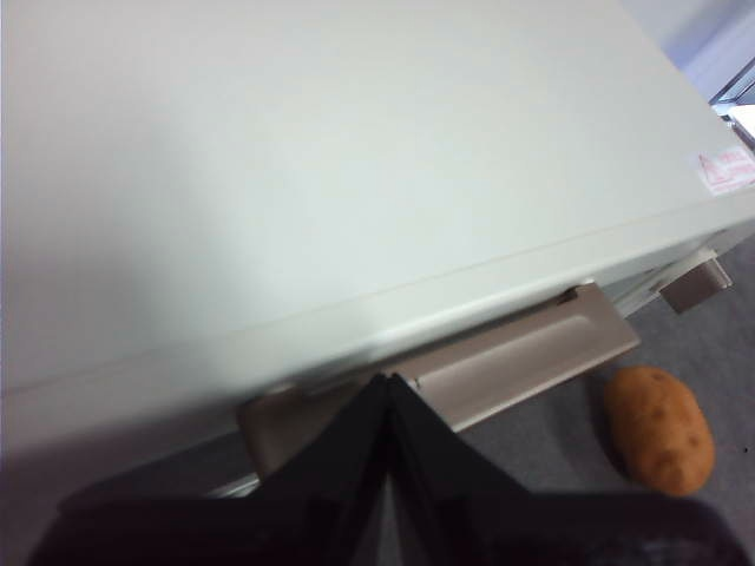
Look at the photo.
| TCP centering move for the round orange-brown potato | right: 18.2 centimetres; down: 14.4 centimetres |
